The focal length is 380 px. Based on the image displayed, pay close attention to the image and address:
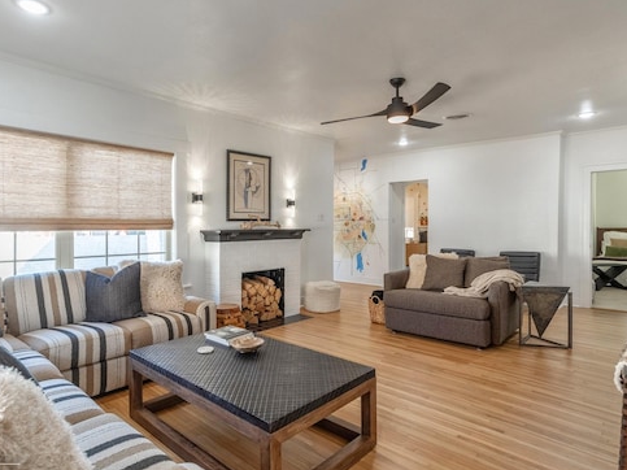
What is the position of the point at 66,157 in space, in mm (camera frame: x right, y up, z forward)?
(-2250, 704, 3323)

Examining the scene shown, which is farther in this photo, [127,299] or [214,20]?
[127,299]

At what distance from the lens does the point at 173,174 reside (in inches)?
162

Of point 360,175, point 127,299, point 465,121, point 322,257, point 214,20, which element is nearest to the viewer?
point 214,20

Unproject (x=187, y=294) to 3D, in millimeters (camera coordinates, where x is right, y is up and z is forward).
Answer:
(-1430, -666, 4196)

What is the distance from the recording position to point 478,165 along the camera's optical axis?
6510 mm

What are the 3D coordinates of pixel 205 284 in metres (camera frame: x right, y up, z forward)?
(-1.28, -0.59, 4.40)

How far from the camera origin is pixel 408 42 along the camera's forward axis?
2.81m

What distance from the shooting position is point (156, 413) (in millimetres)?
2444

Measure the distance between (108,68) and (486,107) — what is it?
4012 mm

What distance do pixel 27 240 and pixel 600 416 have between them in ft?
14.9

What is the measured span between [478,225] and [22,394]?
6.74 m

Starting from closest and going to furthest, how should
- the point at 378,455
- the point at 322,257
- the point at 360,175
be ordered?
the point at 378,455 → the point at 322,257 → the point at 360,175

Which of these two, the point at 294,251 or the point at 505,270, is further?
the point at 294,251

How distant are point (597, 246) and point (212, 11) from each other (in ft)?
29.1

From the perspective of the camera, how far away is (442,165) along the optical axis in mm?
6916

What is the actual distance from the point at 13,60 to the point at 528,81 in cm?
456

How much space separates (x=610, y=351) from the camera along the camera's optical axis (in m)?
3.75

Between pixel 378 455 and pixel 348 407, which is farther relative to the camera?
pixel 348 407

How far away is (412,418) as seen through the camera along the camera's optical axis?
2419 mm

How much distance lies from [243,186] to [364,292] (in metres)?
3.32

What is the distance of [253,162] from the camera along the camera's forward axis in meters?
4.87

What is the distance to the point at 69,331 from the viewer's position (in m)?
2.61
